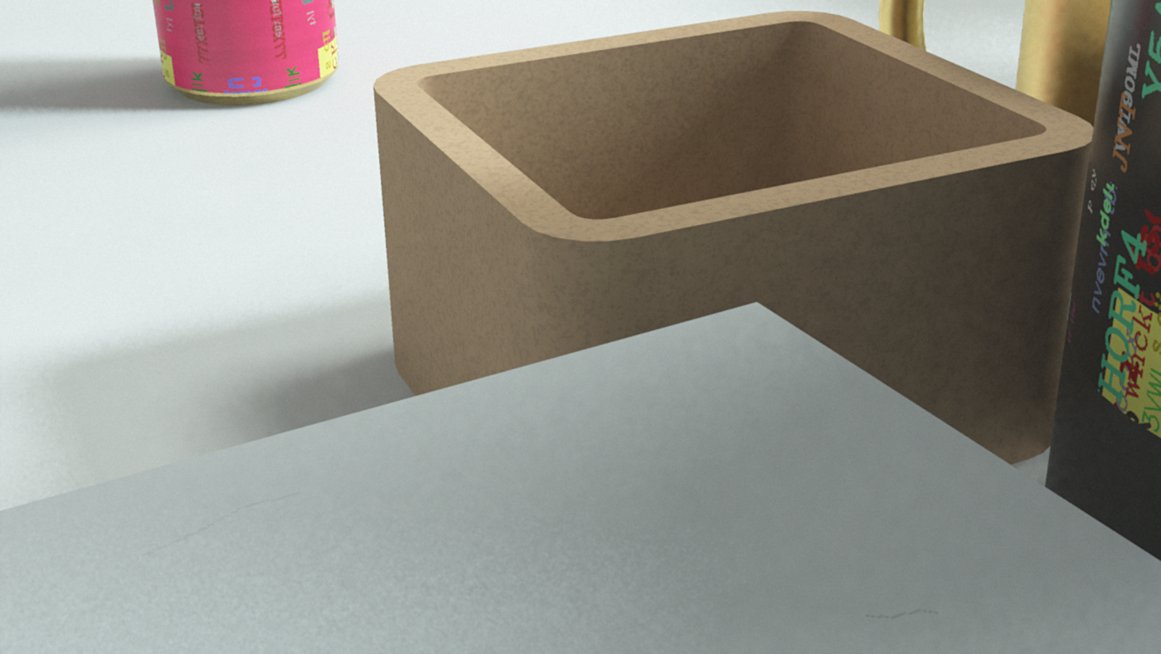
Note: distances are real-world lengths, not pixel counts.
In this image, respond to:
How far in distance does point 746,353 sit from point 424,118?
93 mm

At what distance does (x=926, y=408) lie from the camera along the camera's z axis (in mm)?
261

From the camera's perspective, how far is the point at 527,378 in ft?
0.644

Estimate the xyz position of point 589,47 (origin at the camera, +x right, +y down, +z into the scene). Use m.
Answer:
(0.002, -0.055, 0.306)

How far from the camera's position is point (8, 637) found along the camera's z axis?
0.496ft

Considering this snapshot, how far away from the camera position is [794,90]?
32.7 centimetres

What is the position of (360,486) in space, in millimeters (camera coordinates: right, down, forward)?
(-25, 18, 174)

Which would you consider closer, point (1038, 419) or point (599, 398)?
point (599, 398)

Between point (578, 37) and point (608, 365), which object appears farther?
point (578, 37)

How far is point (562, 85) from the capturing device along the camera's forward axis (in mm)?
304

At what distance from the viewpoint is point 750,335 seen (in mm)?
206

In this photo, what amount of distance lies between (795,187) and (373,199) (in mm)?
176

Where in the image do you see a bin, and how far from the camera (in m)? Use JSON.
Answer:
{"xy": [719, 121], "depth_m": 0.323}

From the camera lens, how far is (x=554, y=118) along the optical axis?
0.307 m

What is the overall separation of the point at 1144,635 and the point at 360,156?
0.303 meters

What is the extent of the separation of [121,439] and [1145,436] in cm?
17.9

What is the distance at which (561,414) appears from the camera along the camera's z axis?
0.188m

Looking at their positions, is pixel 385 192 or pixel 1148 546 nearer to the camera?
pixel 1148 546
